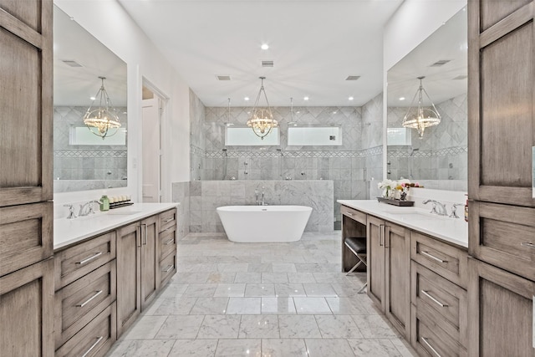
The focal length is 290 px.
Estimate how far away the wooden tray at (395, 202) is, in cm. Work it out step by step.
Edges: (377, 200), (414, 204)
True span ≈ 35.4 cm
Apparent span = √((414 − 377)² + (204 − 200)²) = 37 px
Distance from the camera = focal length × true span / apparent span = 290 × 35.4 / 37 = 277.5 cm
